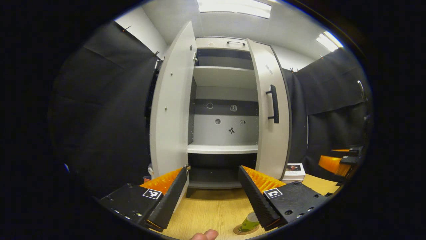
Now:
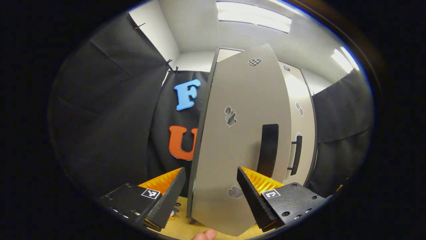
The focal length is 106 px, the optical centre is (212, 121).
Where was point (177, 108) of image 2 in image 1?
hidden
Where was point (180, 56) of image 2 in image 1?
[167, 47]
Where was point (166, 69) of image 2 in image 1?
[155, 60]
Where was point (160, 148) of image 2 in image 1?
hidden
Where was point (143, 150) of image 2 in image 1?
[142, 132]
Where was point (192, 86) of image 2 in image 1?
hidden
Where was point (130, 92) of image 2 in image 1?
[126, 83]
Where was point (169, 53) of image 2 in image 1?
[156, 46]
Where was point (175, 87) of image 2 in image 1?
hidden
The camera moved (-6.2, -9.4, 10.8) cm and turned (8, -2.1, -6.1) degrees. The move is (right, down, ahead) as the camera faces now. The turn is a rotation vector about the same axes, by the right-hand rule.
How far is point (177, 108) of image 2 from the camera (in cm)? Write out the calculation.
In image 1: hidden, so can't triangulate
Depth by eye ≈ 86.1 cm
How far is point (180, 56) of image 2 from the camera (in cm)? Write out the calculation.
In image 1: (167, 47)
Lens distortion: too large to triangulate
Depth by eye ≈ 154.4 cm
